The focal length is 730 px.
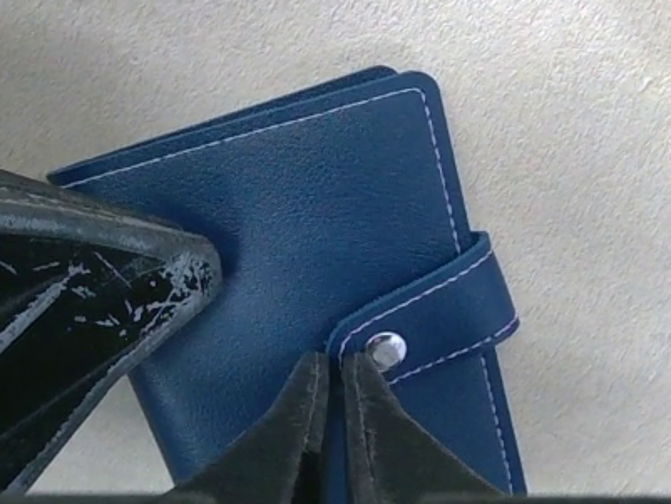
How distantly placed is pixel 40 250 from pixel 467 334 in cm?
9.0

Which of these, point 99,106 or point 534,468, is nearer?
point 99,106

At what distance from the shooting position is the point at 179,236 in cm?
13.2

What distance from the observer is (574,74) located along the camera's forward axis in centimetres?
16.0

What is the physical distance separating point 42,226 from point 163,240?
0.026 meters

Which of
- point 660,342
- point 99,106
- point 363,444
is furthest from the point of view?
point 660,342

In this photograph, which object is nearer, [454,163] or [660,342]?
[454,163]

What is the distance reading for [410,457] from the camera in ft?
0.293

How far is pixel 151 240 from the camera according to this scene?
12.4 centimetres

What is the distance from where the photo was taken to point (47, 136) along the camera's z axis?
0.151m

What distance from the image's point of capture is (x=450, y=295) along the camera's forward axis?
0.511 feet

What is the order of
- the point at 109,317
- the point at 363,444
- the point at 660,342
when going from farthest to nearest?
1. the point at 660,342
2. the point at 109,317
3. the point at 363,444

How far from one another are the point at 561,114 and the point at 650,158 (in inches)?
0.95

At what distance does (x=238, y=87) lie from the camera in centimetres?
15.3

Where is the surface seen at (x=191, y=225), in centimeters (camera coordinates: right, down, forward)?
(-3.0, -0.5, 15.1)

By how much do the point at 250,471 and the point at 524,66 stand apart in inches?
4.36

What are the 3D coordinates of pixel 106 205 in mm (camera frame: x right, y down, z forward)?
(-40, -8, 129)

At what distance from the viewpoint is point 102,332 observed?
121 mm

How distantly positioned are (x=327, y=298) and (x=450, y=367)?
0.032m

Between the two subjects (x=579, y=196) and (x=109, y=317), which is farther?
(x=579, y=196)

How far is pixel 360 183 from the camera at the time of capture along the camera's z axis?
0.503ft

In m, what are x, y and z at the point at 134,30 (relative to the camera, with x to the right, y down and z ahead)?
(-0.040, -0.044, 0.148)

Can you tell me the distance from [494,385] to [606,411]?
0.117 feet
